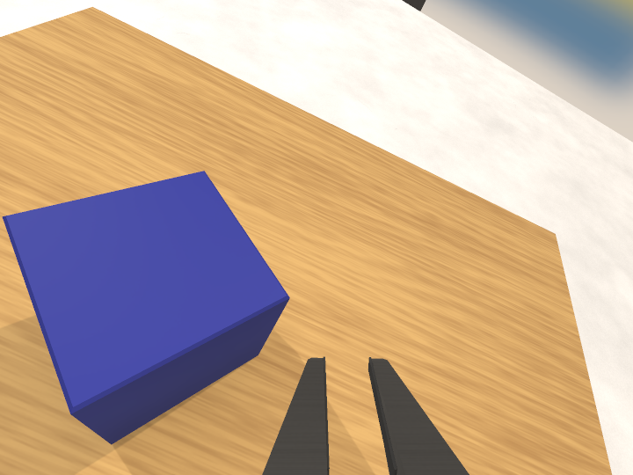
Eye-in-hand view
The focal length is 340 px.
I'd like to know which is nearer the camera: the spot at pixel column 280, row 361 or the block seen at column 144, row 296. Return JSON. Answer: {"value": "block seen at column 144, row 296"}
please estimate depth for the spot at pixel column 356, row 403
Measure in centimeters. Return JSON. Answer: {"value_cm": 14.2}
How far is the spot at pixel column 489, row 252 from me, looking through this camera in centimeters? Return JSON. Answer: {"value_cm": 22.9}
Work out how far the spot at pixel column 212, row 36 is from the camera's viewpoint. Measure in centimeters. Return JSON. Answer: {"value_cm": 28.7}
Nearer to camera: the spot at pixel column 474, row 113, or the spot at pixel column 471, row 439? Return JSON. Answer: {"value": "spot at pixel column 471, row 439"}
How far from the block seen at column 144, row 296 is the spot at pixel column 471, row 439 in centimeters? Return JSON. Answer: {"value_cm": 14.8}
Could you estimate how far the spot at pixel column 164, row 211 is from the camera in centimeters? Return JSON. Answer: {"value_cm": 10.3}
